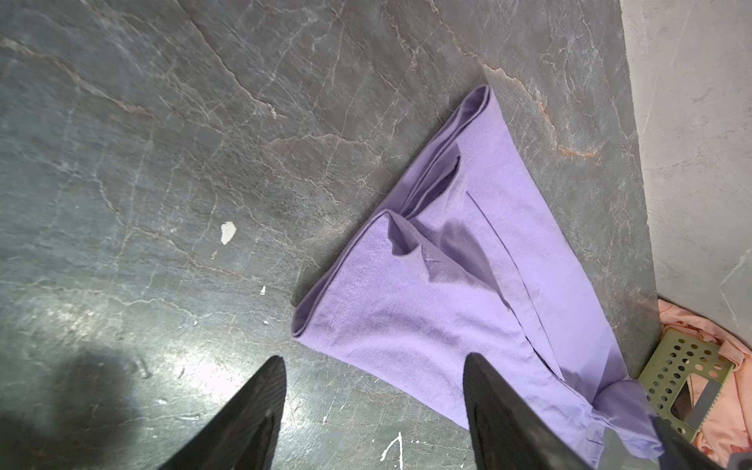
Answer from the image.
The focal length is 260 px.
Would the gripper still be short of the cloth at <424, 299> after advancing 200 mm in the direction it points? no
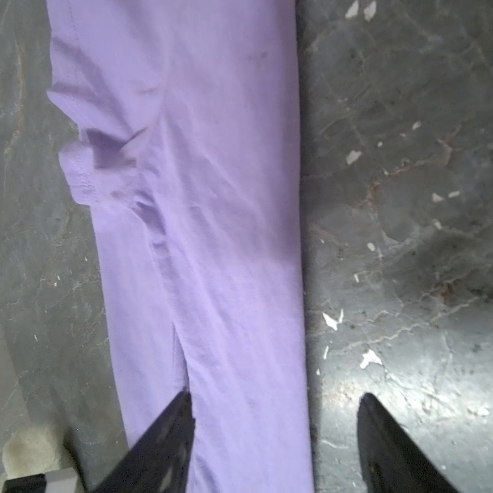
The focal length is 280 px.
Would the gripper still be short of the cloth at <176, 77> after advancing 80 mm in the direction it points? yes
